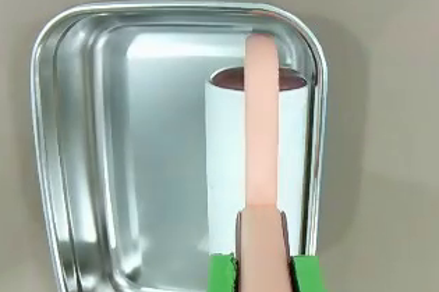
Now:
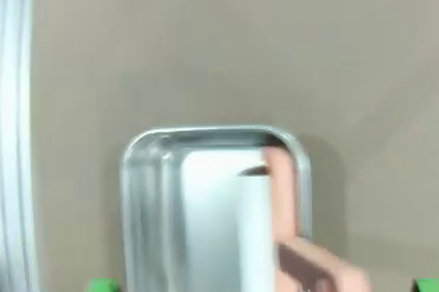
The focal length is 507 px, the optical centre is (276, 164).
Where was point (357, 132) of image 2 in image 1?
[388, 17]
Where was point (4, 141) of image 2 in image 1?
out of view
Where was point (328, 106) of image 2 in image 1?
out of view
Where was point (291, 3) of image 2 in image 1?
out of view
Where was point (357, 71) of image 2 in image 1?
out of view
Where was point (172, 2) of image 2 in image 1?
out of view
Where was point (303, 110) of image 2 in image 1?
out of view
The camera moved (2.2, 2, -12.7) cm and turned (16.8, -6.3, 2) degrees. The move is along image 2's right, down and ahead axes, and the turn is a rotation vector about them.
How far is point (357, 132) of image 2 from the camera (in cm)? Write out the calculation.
In image 1: (388, 17)
Lens distortion: too large to triangulate
Depth by eye ≈ 37.9 cm
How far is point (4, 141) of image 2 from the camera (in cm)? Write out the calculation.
In image 1: out of view, so can't triangulate
Depth by eye ≈ 57.8 cm
